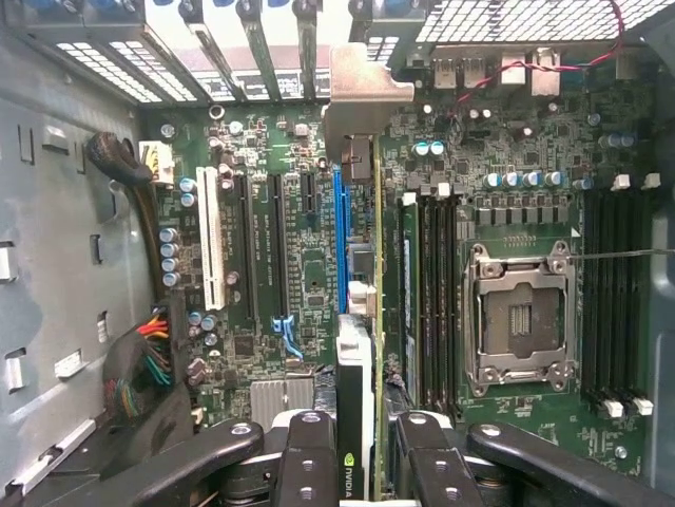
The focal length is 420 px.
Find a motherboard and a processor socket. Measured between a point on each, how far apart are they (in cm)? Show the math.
Motherboard: pixel (514, 190), depth ≈ 26.7 cm
Processor socket: pixel (517, 300), depth ≈ 27.2 cm
Difference in the image plane ≈ 7.1 cm
Depth difference = 27.2 - 26.7 = 0.5 cm
Total distance = √(difference in the image plane² + depth difference²) = √(7.1² + 0.5²) = 7.1 cm
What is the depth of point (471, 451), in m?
0.095
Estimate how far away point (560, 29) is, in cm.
21.0
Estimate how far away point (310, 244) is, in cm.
26.4
